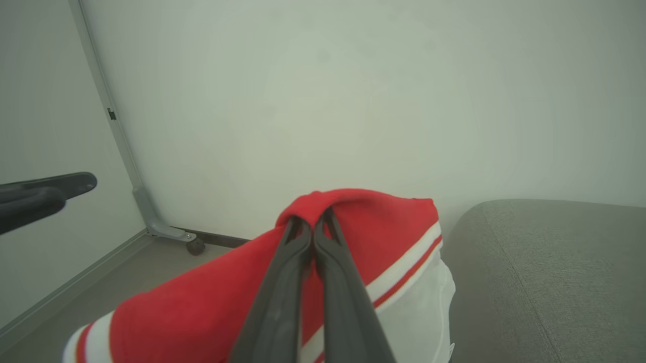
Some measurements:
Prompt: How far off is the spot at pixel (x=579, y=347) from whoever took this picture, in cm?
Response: 22.3

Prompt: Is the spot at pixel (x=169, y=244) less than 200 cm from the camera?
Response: yes

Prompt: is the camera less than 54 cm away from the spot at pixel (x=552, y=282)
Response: yes

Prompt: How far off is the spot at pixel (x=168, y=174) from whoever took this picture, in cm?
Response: 80.9

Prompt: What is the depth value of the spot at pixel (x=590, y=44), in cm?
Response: 38.6

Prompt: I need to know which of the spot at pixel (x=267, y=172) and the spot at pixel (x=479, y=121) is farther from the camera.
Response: spot at pixel (x=267, y=172)

